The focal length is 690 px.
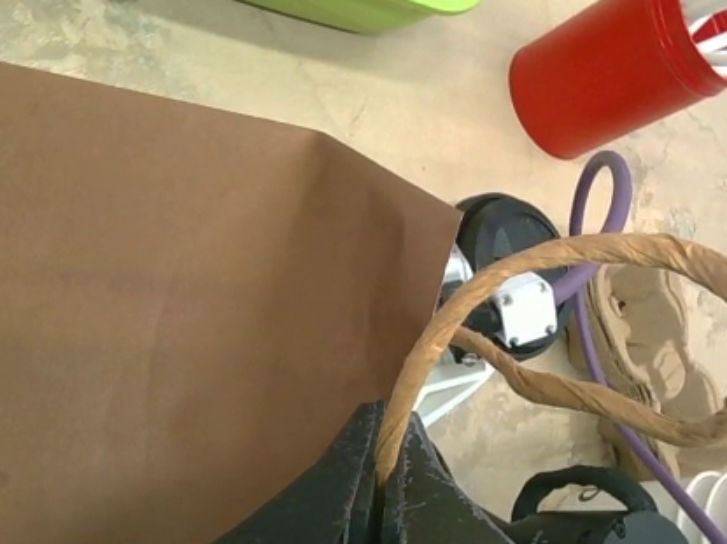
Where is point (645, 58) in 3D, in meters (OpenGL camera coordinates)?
(0.199, 0.151, -0.469)

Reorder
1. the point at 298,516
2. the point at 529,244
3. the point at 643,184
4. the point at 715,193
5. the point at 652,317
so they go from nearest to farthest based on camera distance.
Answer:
the point at 298,516 < the point at 529,244 < the point at 652,317 < the point at 643,184 < the point at 715,193

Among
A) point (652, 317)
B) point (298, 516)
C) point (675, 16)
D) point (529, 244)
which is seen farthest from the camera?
point (652, 317)

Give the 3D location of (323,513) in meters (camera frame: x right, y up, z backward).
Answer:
(-0.005, -0.030, -0.085)

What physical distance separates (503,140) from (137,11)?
285mm

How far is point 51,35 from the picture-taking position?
36.5 centimetres

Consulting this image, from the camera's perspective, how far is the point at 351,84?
46.9cm

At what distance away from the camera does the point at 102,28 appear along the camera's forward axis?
1.249 ft

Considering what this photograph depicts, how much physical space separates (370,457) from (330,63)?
395 mm

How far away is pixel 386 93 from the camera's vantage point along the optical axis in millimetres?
486

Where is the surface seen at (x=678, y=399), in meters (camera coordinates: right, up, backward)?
(0.250, -0.101, -0.517)

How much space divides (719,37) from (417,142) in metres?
0.225

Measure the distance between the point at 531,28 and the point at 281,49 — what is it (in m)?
0.268

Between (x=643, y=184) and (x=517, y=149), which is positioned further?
(x=643, y=184)

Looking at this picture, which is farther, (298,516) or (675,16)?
(675,16)

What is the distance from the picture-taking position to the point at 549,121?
0.547 m

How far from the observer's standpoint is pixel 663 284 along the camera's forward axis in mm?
520

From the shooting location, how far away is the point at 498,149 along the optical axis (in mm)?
540

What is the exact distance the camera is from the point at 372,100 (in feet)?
1.565

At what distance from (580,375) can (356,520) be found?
1.571 ft

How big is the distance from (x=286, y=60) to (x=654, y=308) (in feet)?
1.103

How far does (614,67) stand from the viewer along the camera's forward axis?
1.606ft

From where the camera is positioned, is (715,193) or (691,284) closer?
(691,284)
